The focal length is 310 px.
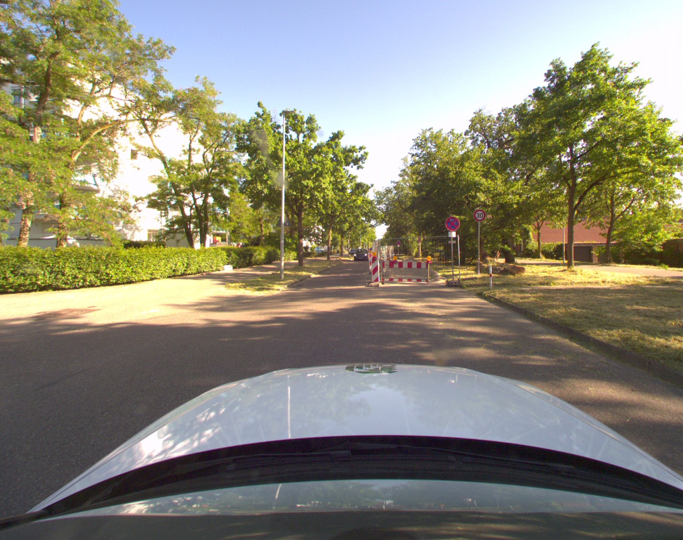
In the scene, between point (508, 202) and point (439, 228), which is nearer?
point (508, 202)

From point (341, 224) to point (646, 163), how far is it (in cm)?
3104

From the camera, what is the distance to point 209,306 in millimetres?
9730

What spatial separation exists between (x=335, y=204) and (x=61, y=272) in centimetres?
1655

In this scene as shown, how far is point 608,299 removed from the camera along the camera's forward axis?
297 inches

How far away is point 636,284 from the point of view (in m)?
11.1

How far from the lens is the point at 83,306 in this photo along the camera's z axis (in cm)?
958

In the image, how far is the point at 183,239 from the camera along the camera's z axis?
31.7m

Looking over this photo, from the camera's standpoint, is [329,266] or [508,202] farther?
[329,266]

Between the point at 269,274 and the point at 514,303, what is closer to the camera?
the point at 514,303

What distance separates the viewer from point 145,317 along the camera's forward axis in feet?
27.4

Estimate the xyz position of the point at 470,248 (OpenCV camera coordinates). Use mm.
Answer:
(10433, -1707, 24173)

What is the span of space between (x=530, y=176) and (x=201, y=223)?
29.0 meters

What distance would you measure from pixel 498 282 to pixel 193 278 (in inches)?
579

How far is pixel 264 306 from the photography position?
30.7 feet

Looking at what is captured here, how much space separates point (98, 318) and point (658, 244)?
3066 centimetres

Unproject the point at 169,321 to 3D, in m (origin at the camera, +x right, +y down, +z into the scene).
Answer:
(-3.91, 1.15, 7.61)

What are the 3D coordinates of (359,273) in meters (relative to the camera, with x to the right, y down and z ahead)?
(1.22, 0.17, 20.40)

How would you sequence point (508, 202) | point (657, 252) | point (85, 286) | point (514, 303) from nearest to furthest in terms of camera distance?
point (514, 303)
point (85, 286)
point (508, 202)
point (657, 252)

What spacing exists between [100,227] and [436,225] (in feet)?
76.1

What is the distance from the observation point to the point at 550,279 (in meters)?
12.0

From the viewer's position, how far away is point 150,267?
14681mm

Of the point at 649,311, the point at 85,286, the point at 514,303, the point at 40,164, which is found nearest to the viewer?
the point at 649,311
